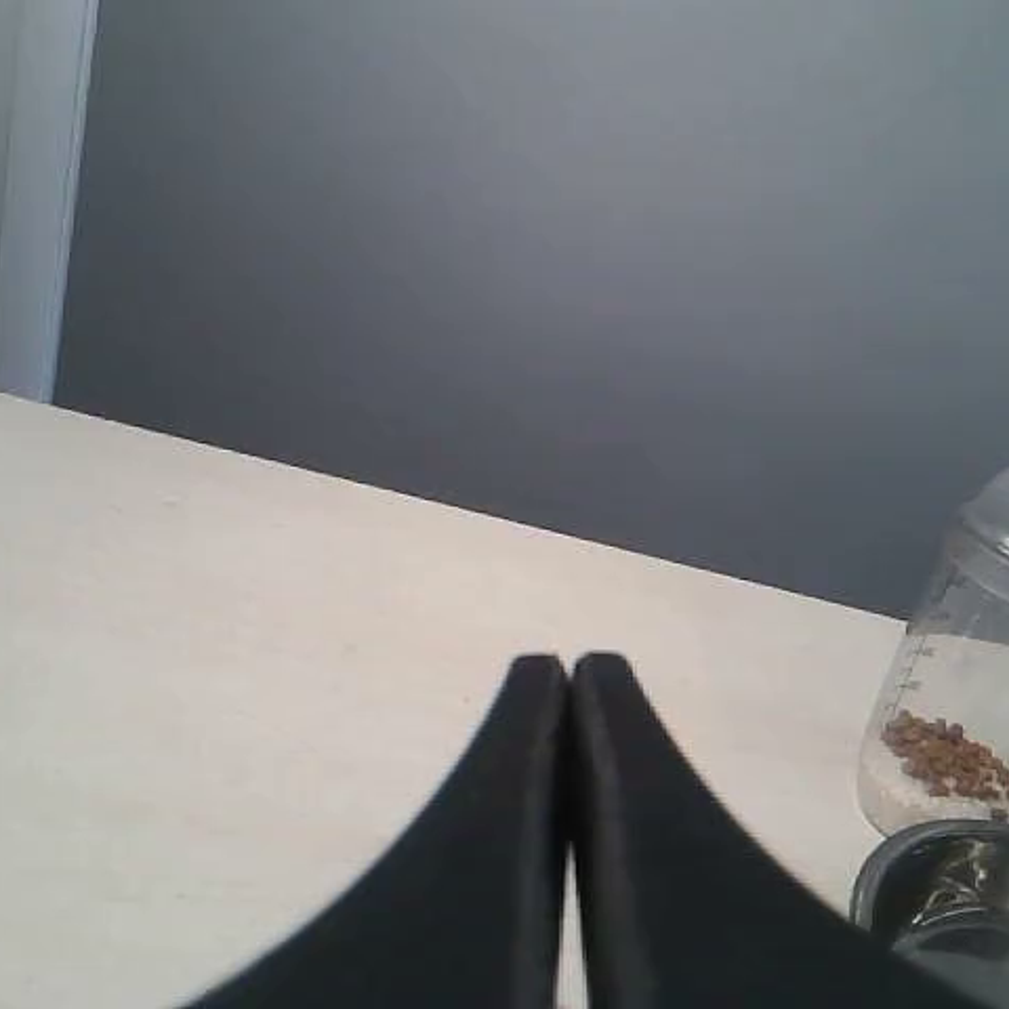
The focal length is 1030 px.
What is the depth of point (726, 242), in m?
0.97
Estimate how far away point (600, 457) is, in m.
1.05
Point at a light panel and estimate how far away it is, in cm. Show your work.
Position in the image: (34, 190)
Endpoints: (4, 194), (73, 201)
Span in pixels = √((73 - 4)² + (201 - 194)²) = 69 px
Physical span ≈ 6.3 cm
Depth = focal length · physical span / span in pixels = 1030 · 6.3 / 69 = 94.0 cm
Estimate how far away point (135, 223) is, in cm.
99.5
